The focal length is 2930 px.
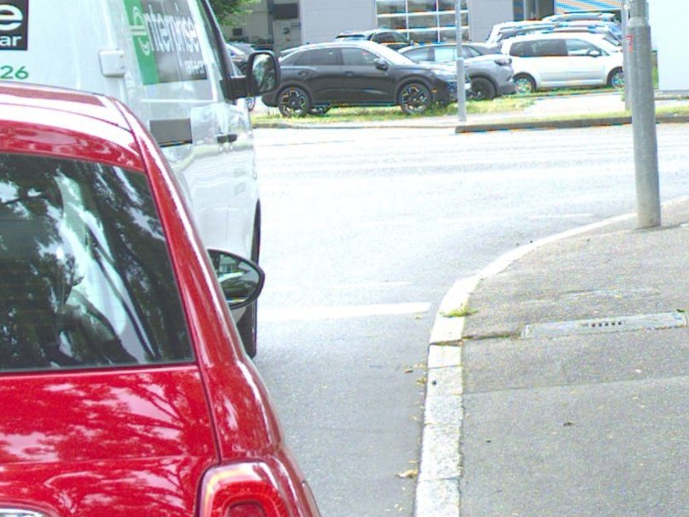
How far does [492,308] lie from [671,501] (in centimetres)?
579

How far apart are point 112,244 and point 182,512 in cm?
40

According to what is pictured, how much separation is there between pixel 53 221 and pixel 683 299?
10.6 meters

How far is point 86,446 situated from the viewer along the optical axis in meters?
4.28

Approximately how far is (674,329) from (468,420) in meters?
2.49

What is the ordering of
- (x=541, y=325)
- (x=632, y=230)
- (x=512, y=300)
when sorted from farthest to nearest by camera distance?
1. (x=632, y=230)
2. (x=512, y=300)
3. (x=541, y=325)

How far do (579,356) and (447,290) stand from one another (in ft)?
15.6

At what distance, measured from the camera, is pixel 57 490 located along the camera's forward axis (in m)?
4.22

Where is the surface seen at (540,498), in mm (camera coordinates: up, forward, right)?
(-760, 9371, 624)

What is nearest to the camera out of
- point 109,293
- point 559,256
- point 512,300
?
point 109,293

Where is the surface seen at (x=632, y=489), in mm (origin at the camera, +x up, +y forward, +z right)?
(-730, 9357, 916)

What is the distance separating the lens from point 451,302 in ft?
54.6

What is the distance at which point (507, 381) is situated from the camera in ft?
39.7

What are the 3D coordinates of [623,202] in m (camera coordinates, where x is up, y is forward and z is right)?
(0.45, 23.56, 2.24)

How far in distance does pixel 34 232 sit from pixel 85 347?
52 cm

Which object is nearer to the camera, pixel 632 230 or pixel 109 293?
pixel 109 293

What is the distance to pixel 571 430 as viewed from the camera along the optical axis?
10577 millimetres

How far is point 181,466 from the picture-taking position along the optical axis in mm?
4334

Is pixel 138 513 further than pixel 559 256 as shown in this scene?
No

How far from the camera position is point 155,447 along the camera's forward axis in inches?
169

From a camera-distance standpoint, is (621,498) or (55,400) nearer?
(55,400)

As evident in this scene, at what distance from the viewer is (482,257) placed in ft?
63.2

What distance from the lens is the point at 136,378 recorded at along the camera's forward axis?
4.29 meters
